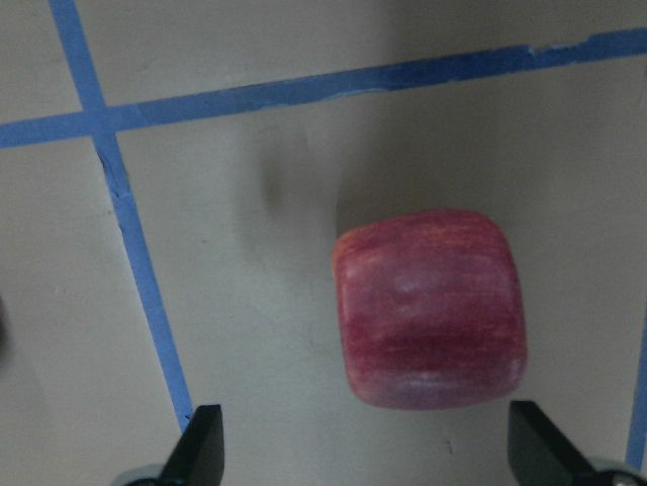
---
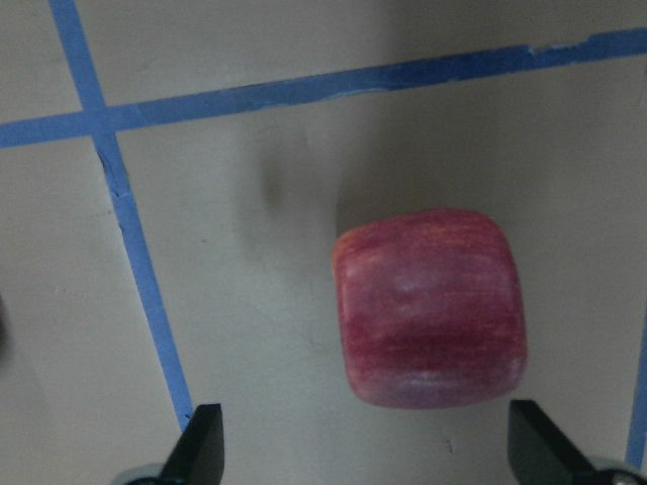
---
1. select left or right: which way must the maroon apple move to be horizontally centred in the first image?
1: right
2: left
2
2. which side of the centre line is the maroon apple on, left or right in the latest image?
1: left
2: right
2
